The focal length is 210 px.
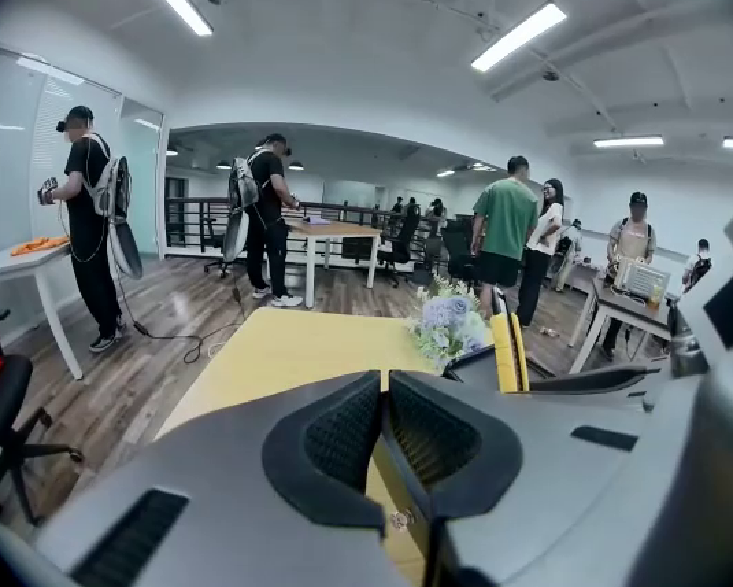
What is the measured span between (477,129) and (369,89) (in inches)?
73.20

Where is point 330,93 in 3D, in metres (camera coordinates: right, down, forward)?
(-0.564, -2.760, 2.152)

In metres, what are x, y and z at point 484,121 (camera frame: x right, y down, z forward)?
(1.929, -2.854, 2.453)

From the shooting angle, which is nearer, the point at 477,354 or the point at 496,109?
the point at 477,354

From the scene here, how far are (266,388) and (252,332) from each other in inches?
5.48

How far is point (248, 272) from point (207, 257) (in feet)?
5.64

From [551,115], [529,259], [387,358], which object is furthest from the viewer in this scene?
[551,115]

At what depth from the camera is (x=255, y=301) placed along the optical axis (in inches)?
75.49

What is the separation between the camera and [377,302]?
2.19 meters

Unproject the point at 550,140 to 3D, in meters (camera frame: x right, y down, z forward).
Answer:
(3.673, -3.037, 2.590)

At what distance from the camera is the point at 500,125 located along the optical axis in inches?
97.74

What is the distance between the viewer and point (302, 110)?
7.261 feet

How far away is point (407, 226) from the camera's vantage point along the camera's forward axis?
8.407 ft

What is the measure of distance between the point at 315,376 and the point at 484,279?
5.872 ft

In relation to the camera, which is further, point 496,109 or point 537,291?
point 496,109

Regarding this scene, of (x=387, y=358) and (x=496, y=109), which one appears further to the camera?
(x=496, y=109)

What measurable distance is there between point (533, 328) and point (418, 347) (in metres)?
2.34

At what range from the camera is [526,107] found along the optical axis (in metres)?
2.25

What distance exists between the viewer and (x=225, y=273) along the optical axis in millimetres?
2389

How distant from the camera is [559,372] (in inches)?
49.26

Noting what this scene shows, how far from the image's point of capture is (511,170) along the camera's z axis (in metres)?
1.38

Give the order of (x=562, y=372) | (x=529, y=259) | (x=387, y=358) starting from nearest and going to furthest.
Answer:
(x=387, y=358), (x=562, y=372), (x=529, y=259)

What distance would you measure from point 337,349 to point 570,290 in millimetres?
5682
